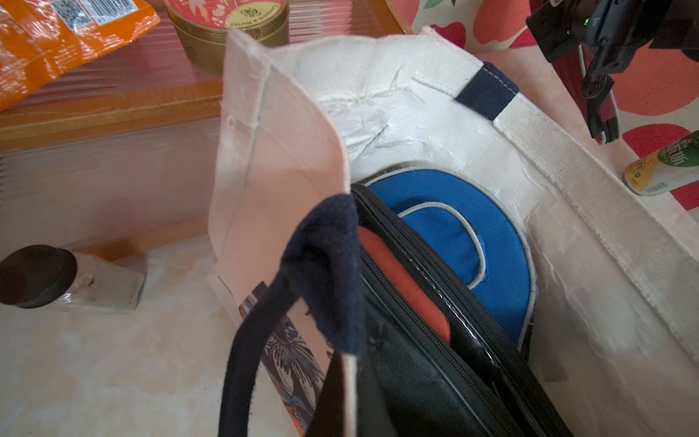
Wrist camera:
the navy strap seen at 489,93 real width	3.5 cm
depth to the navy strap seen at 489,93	18.5 cm
